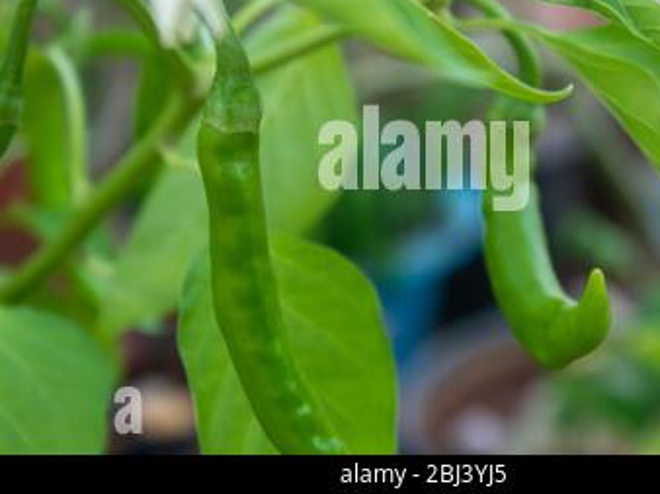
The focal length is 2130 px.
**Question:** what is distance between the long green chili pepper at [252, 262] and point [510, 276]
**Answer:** 97 mm

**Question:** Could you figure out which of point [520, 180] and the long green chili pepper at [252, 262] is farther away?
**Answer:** point [520, 180]

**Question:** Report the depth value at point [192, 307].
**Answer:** 570 mm

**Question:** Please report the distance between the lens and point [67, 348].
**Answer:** 618 mm

